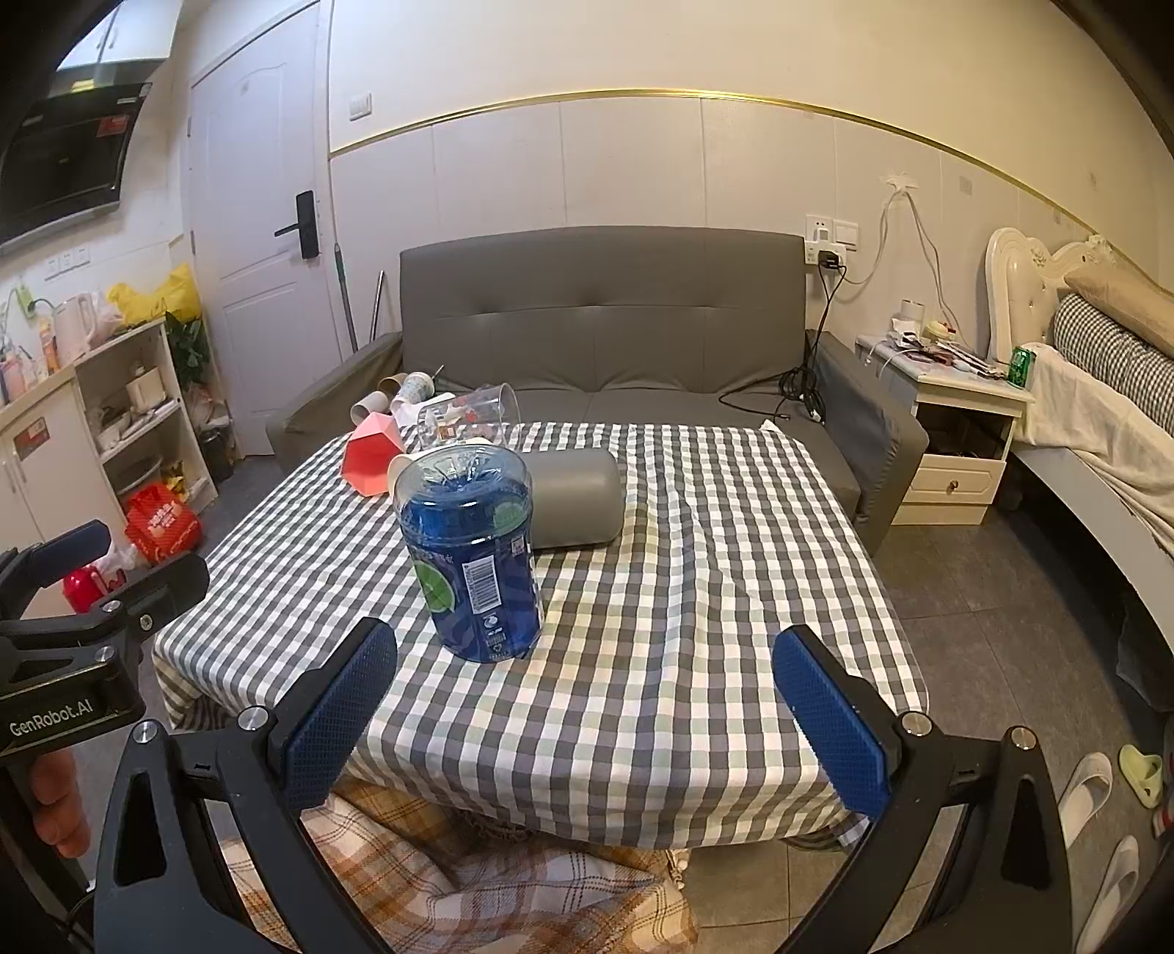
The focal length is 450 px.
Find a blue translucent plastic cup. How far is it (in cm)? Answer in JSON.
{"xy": [462, 501], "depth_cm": 19.9}
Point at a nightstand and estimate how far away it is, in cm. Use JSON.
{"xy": [963, 425], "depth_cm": 104.3}
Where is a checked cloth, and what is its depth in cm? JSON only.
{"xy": [642, 726], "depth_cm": 20.7}
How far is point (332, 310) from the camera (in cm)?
133.5
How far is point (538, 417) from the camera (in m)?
1.067
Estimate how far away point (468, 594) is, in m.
0.215
